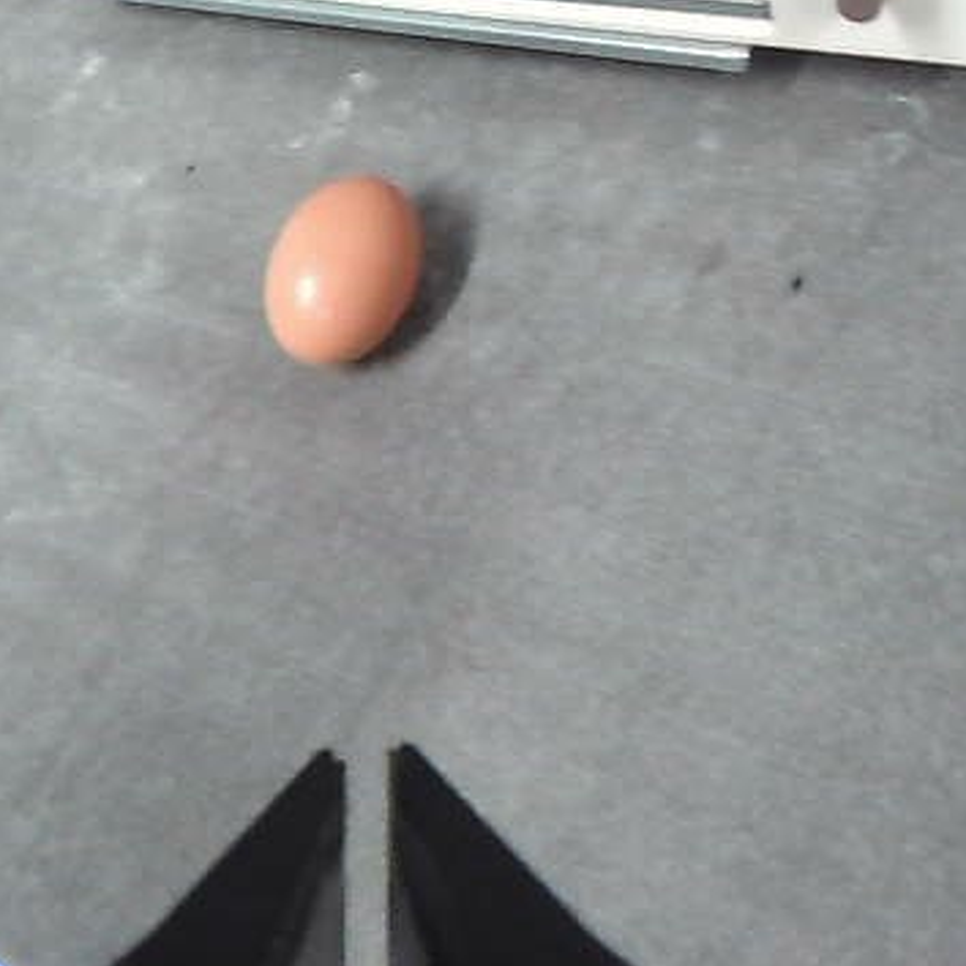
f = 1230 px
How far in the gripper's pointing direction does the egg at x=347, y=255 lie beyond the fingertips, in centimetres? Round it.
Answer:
roughly 24 centimetres
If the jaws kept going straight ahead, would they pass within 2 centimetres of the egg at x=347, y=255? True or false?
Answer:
true
